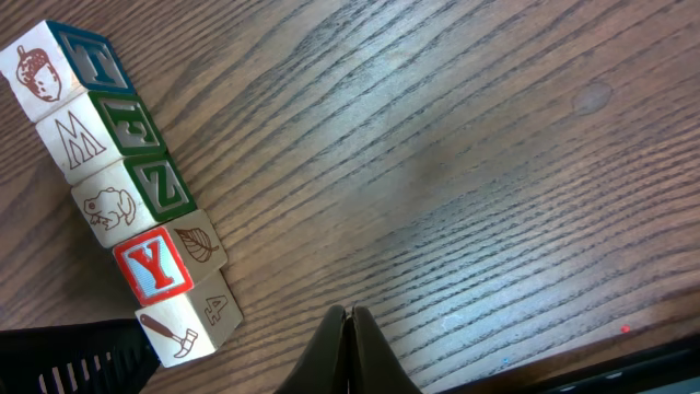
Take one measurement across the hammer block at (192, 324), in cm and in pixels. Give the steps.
True span ≈ 2.9 cm
Edges: (179, 296), (207, 354)
Span in pixels = √((207 − 179)² + (354 − 296)²) = 64 px
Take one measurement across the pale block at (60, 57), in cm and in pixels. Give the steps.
True span ≈ 3.1 cm
Edges: (49, 21), (72, 97)
Span in pixels = √((72 − 49)² + (97 − 21)²) = 79 px
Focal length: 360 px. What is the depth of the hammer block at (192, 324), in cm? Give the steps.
Depth = focal length × true span ÷ span in pixels = 360 × 2.9 ÷ 64 = 16.3 cm
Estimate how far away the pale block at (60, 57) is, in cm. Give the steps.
Depth = focal length × true span ÷ span in pixels = 360 × 3.1 ÷ 79 = 14.1 cm
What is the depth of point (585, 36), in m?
0.135
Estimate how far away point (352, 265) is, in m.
0.169
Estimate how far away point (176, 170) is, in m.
0.171
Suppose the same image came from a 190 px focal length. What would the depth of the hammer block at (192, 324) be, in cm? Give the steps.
Depth = focal length × true span ÷ span in pixels = 190 × 2.9 ÷ 64 = 8.6 cm
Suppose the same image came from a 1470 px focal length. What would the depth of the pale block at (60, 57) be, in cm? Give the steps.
Depth = focal length × true span ÷ span in pixels = 1470 × 3.1 ÷ 79 = 57.7 cm
